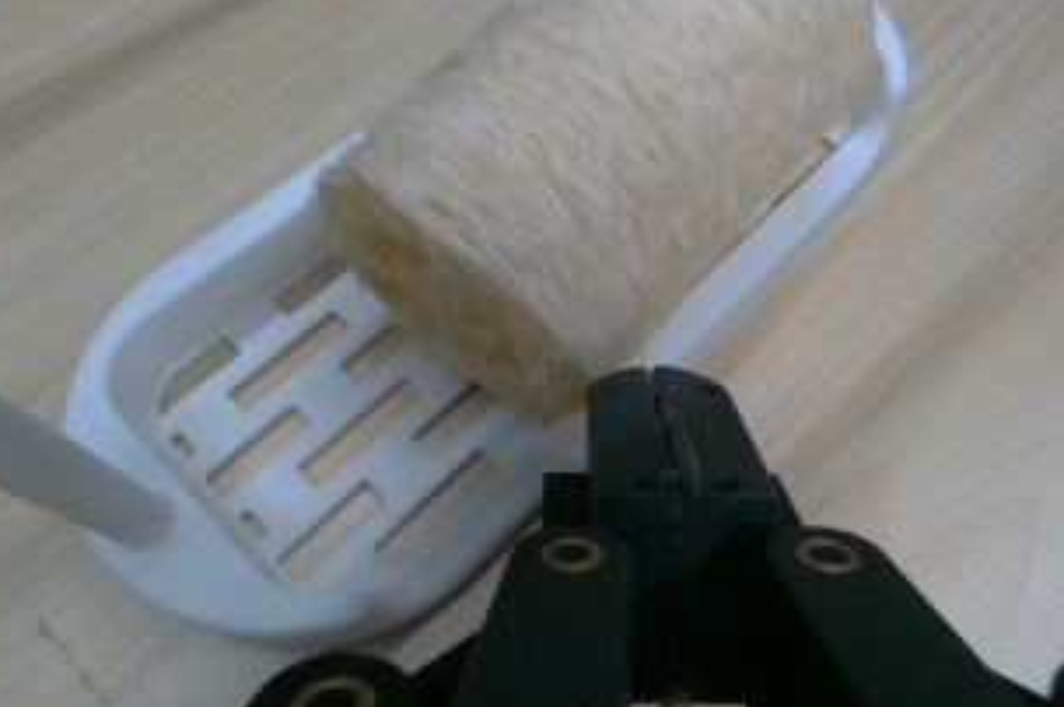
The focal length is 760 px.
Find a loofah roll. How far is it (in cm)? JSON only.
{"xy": [551, 190], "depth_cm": 9.7}
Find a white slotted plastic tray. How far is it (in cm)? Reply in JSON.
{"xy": [344, 470], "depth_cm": 12.1}
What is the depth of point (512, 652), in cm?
5.8
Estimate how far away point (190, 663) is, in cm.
10.9
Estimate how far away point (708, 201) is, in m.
0.109
